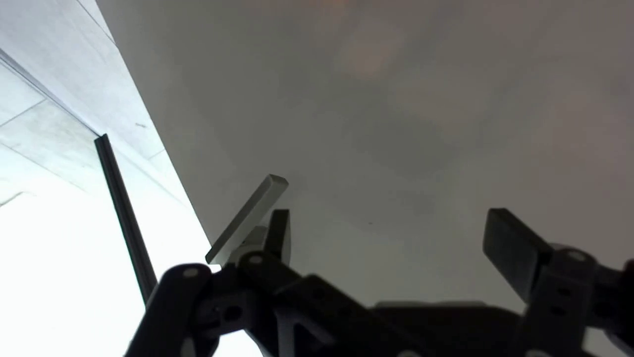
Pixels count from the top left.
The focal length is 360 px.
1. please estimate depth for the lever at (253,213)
31.4 cm
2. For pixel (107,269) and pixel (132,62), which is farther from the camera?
pixel (107,269)
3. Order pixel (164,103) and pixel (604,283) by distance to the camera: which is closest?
pixel (604,283)
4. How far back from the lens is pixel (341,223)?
33.7 cm
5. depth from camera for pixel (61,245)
146.0 cm
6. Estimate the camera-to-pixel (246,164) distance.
40.8 cm
